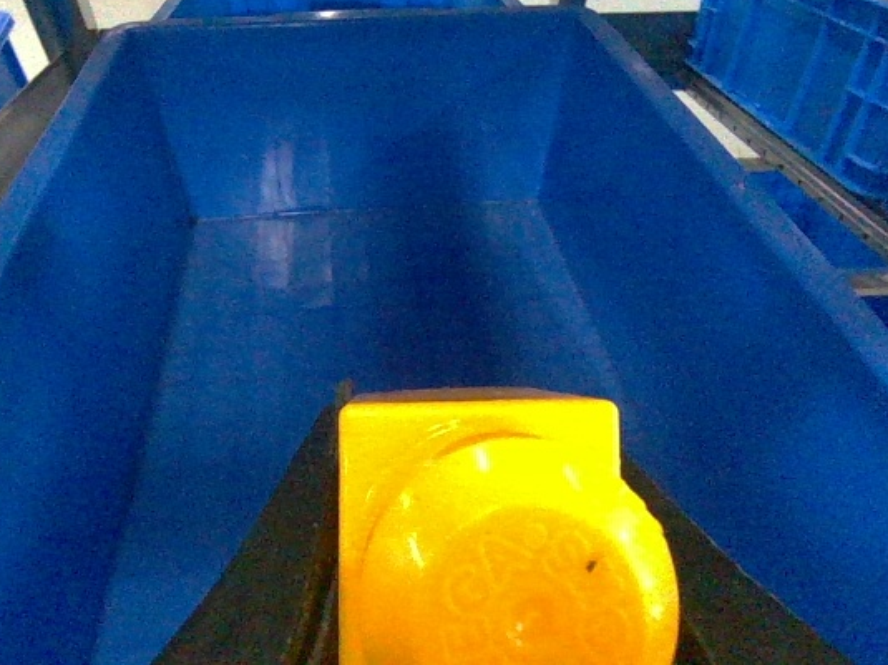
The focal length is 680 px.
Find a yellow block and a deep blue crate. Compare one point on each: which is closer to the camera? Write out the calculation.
Yellow block: pixel (498, 533), depth ~ 6.2 cm
Deep blue crate: pixel (25, 367), depth ~ 29.3 cm
Comparison: 6.2 < 29.3
Closer: yellow block
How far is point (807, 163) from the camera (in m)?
0.715
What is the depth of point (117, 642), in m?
0.336
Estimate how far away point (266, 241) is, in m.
0.573
